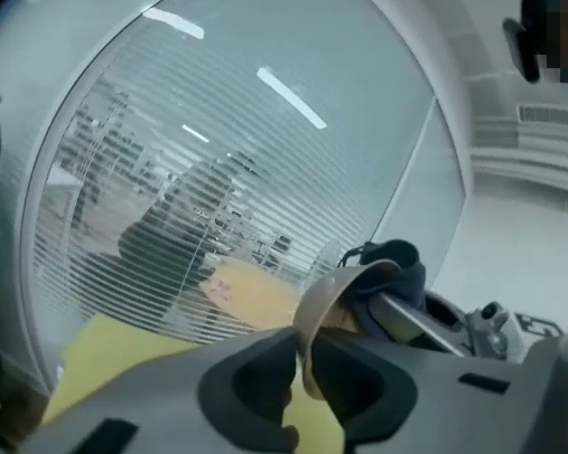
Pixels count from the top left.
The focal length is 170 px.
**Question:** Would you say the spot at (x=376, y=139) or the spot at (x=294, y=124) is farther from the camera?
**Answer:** The spot at (x=376, y=139) is the more distant one.

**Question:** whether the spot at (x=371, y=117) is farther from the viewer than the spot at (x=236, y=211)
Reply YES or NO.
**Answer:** YES

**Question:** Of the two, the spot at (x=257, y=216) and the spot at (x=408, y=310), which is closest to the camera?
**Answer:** It's the spot at (x=408, y=310).

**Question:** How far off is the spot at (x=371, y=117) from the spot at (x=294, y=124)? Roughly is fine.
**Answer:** That's roughly 32 cm.

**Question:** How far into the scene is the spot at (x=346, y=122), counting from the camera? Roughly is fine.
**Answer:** About 48 cm.

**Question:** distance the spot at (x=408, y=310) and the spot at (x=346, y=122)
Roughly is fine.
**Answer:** Close to 56 cm.

